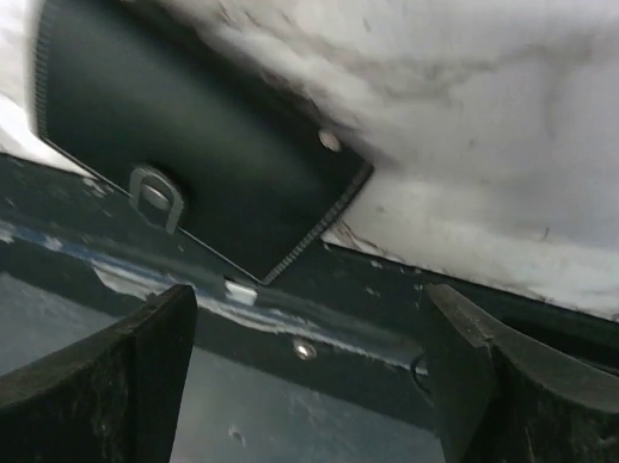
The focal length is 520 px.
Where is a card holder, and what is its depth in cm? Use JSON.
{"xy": [171, 121], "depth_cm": 15.5}
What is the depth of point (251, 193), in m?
0.165
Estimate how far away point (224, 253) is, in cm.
19.6
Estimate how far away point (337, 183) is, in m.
0.156
